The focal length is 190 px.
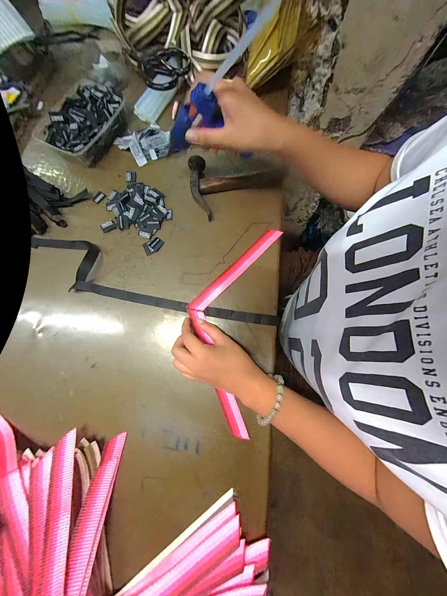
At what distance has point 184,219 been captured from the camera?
361 mm

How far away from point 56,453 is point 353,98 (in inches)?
31.34

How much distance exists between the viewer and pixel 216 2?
1.317ft

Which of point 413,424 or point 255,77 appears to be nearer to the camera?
point 413,424

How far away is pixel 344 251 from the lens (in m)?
0.208

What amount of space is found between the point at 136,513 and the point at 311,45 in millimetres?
821

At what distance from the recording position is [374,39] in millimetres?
313

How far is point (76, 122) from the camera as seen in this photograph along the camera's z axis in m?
0.378

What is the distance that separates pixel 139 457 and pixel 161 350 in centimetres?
15.0

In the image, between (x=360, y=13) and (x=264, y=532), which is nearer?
(x=264, y=532)

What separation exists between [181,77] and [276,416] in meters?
0.643

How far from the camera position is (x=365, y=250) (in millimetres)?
188

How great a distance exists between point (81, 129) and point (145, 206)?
8.34 inches

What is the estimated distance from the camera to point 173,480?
26.6 centimetres

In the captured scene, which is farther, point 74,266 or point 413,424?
point 74,266

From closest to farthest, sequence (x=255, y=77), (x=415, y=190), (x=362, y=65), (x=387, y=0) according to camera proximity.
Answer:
(x=415, y=190), (x=387, y=0), (x=362, y=65), (x=255, y=77)

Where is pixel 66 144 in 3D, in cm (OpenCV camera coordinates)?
(-30.0, -29.3, 36.1)

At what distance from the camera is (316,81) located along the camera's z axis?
15.36 inches

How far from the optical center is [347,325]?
7.52 inches

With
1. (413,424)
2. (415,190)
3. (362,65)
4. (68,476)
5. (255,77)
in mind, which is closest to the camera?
(413,424)

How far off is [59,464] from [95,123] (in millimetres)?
578

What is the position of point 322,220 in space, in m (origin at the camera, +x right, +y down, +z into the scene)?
(0.400, -0.311, 0.764)

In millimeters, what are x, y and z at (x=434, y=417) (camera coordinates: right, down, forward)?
(142, 80, 127)
